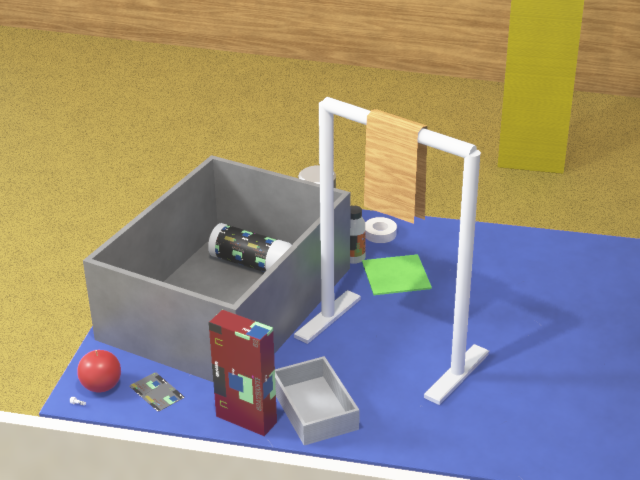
spatial distance the card at (x=156, y=391) to the box at (x=243, y=372) (metres) ... 0.22
d(the tray at (x=315, y=401), the spot at pixel (x=570, y=94)) (metres) ... 2.18
Euclidean the spot at pixel (x=127, y=313)–the spot at pixel (x=299, y=297) (metres) ... 0.30
lens-to-spot at pixel (x=273, y=213) distance (metres) ... 2.25
